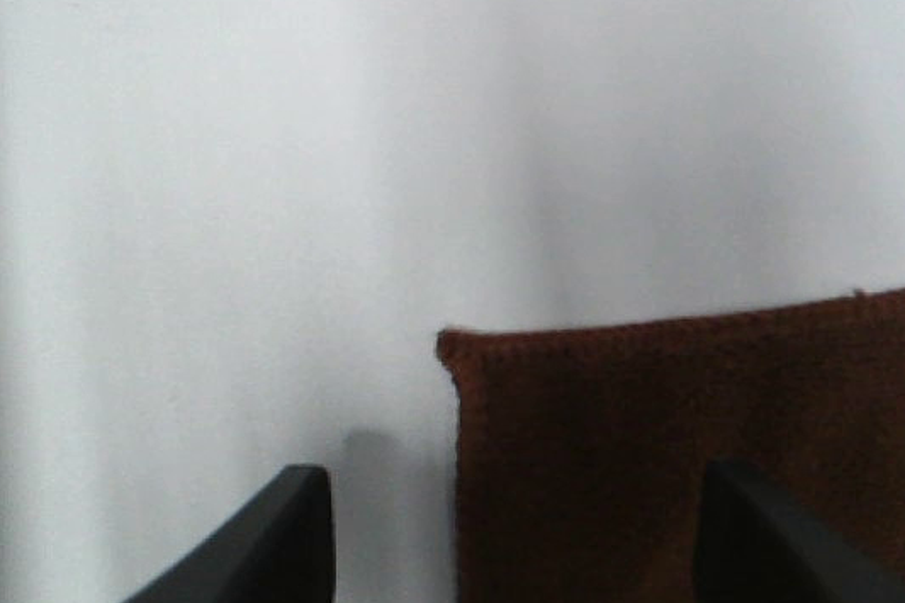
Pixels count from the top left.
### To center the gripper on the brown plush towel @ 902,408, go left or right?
right

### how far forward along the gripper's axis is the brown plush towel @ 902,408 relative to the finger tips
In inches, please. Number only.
1.1

